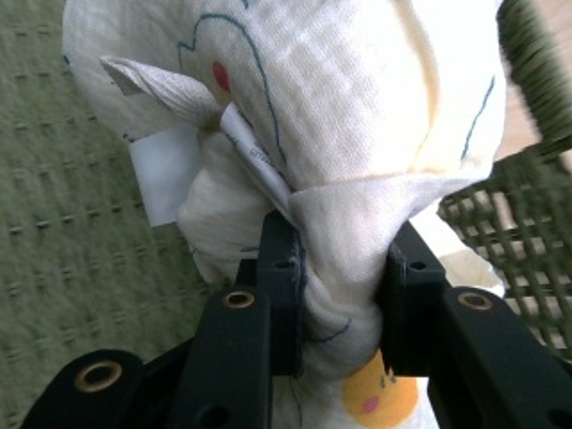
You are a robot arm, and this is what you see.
What distance is the cloth at (x=340, y=134) from the camera at? Tell me briefly.
The cloth at (x=340, y=134) is at a depth of 0.077 meters.
Roughly how far is point (x=129, y=124) from the cloth at (x=340, y=134) in the actual scene? Tell me briefly.
The distance separating point (x=129, y=124) and the cloth at (x=340, y=134) is roughly 0.072 meters.
Is point (x=129, y=124) located more distant from the camera compared to point (x=247, y=294)?
yep
Is it more than 0.36 meters from the camera to point (x=471, y=231)?
nope
